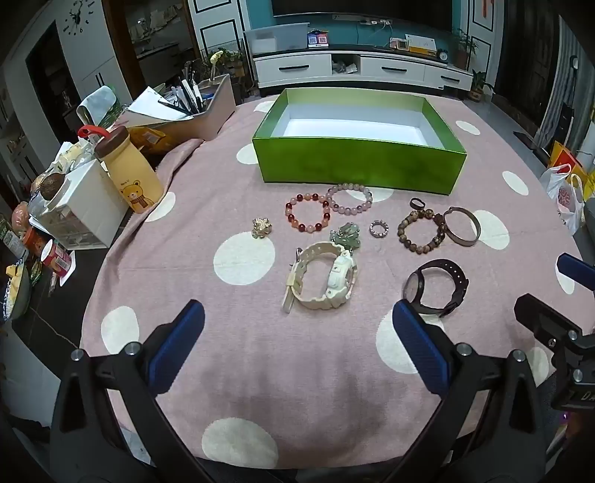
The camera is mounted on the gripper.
Question: Quick one: how much further out is the spot at <306, 97> than the spot at <361, 362> (cm)?
Answer: 21.3 cm.

Question: From where this photo was taken, how far away is the spot at <343, 299> (cm)?
Answer: 19.5 cm.

Question: Is the spot at <275, 385> nearer to the camera than the spot at <119, 122>, or the other way round?
Answer: The spot at <275, 385>.

Question: Could you estimate how far the spot at <263, 138> is from the camera (cm)?
Answer: 26.2 cm.

Question: The spot at <367, 51> — depth (cm)?
Answer: 131.9 cm.

Question: Could you tell me how far apart the spot at <367, 51> and the spot at <263, 138> really are (cm)?
Answer: 181.9 cm.

Question: The spot at <361, 362> to the spot at <343, 299>, how far (cm)?
Answer: 6.1 cm.

